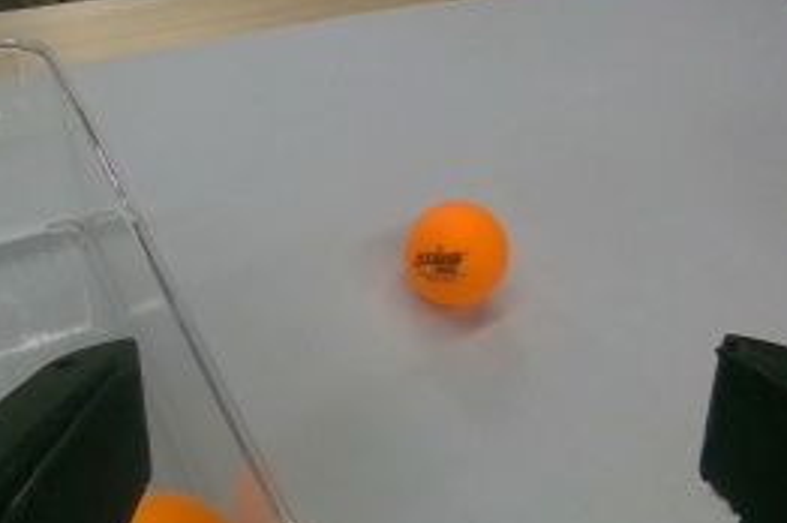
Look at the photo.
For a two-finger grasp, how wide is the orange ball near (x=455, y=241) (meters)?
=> Around 0.037 meters, I'd say.
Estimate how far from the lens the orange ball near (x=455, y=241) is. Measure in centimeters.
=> 23.4 centimeters from the camera.
